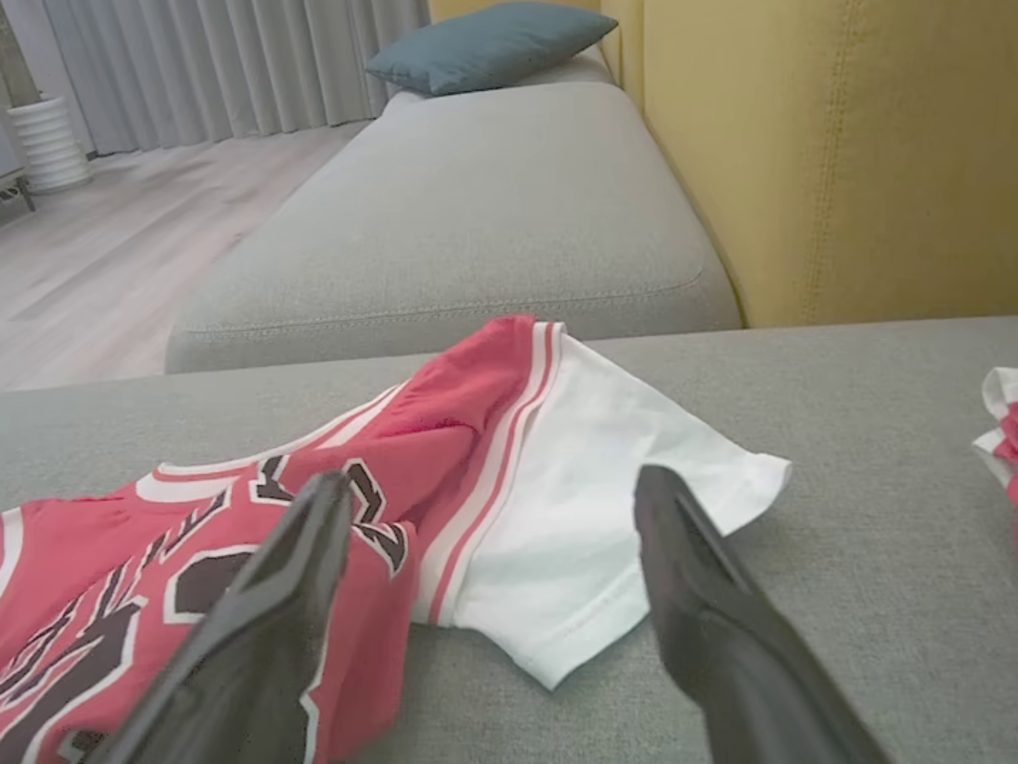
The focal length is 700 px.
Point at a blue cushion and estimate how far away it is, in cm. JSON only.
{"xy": [485, 49], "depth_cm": 155.0}
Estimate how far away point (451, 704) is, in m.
0.233
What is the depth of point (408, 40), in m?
1.721
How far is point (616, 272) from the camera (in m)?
0.630
